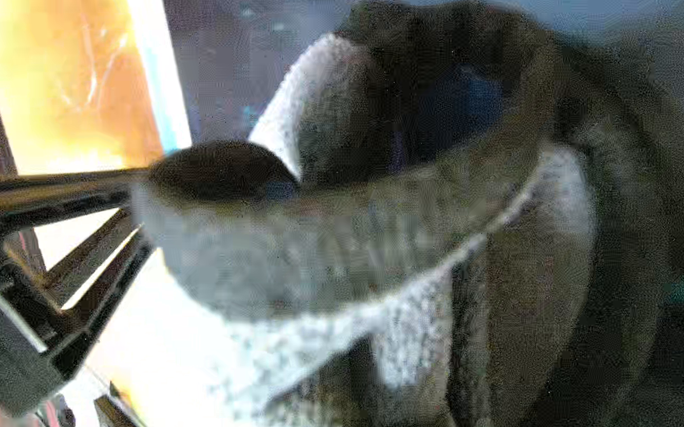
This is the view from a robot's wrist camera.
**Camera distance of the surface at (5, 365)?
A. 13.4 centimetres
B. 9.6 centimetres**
A.

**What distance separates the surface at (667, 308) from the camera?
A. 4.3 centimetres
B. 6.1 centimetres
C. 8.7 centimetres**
B.

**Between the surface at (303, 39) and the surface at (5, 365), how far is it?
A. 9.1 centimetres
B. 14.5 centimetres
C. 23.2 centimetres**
B.

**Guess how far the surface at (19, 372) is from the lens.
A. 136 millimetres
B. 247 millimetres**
A.

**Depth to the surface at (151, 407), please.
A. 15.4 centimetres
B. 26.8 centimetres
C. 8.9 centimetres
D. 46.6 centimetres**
B.

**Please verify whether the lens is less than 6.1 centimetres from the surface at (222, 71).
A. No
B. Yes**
A.

